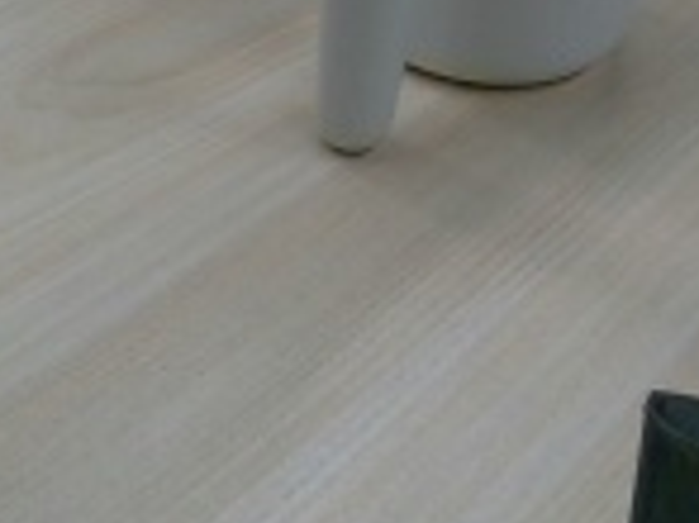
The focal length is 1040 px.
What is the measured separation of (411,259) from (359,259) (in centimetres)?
1.1

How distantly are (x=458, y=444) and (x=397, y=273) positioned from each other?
0.141 ft

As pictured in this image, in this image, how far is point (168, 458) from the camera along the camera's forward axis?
6.82 inches

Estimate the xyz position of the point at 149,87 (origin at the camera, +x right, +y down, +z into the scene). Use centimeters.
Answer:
(-4.9, -4.2, 25.3)

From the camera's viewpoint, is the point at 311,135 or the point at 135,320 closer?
the point at 135,320

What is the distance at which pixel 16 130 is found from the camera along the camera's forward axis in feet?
0.771

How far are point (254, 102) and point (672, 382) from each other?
0.376 ft

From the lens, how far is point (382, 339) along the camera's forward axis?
0.657ft

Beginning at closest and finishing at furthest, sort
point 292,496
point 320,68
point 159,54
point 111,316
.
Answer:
1. point 292,496
2. point 111,316
3. point 320,68
4. point 159,54

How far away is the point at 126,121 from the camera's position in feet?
0.792

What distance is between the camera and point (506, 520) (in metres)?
0.174

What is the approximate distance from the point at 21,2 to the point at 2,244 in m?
0.096

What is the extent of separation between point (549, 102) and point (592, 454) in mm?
107

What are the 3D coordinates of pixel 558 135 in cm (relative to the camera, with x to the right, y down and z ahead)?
(4.7, -2.9, 25.6)

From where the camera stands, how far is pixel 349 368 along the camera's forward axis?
194 millimetres

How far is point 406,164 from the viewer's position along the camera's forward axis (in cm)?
24.1

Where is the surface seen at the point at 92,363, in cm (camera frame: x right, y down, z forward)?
(-4.7, 1.9, 18.6)

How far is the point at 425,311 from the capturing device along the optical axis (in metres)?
0.208

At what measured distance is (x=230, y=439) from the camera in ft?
0.584

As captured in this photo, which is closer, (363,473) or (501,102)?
(363,473)

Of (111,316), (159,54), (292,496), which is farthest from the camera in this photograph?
(159,54)

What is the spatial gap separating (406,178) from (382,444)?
0.075 m

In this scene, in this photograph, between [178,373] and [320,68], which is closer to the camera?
[178,373]
